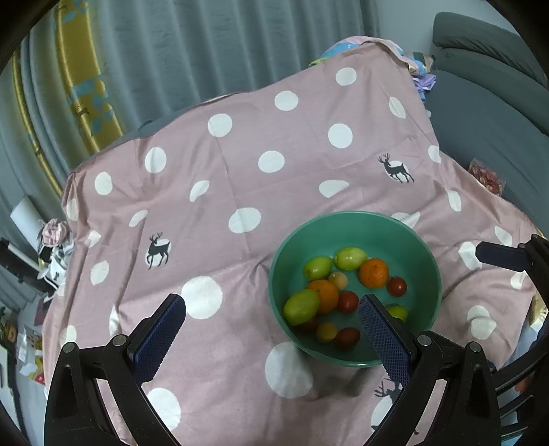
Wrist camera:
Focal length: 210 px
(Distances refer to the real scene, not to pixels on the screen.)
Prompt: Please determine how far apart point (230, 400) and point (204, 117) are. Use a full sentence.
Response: The distance of point (230, 400) from point (204, 117) is about 0.622 m.

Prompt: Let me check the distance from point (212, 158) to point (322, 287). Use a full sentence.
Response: The distance from point (212, 158) to point (322, 287) is 0.445 m.

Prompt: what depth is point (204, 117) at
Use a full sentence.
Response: In this image, the depth of point (204, 117) is roughly 0.498 m.

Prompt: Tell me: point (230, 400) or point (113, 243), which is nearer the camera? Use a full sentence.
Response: Between point (230, 400) and point (113, 243), the one that comes first in depth is point (230, 400).

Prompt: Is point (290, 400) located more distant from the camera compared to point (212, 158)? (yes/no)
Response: no

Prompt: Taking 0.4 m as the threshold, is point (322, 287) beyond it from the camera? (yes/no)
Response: no

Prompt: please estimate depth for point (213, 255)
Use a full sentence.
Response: From the lens, point (213, 255) is about 0.369 m away.

